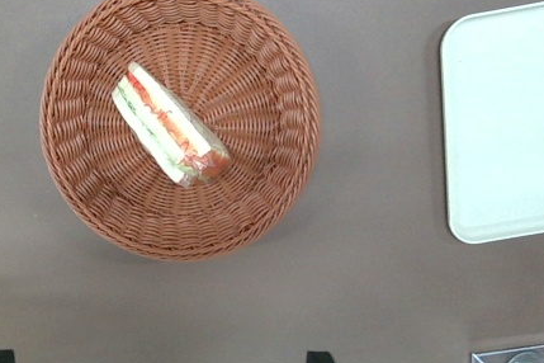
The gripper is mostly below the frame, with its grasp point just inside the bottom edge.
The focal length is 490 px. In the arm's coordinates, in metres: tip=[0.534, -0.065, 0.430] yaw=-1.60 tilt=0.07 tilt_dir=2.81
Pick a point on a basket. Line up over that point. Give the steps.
Basket: pixel (85, 161)
Where the gripper would land: (192, 183)
Gap right in the image ≈ -0.125 m
Gap up in the image ≈ 0.004 m
Image right, in the arm's axes = (cos(yaw), sin(yaw)) = (cos(-1.60), sin(-1.60)) = (-0.029, -1.000)
Image up, in the arm's axes = (-sin(yaw), cos(yaw)) = (1.000, -0.029)
Move = gap right · image right + gap up · image up = -0.125 · (-0.029, -1.000) + 0.004 · (1.000, -0.029) = (0.008, 0.125) m
New position = tip + move = (0.534, -0.065) + (0.008, 0.125) = (0.542, 0.060) m
Length of the move = √(0.008² + 0.125²) = 0.125 m
Lined up already (within 0.02 m)? 0.125 ≥ 0.02, so no
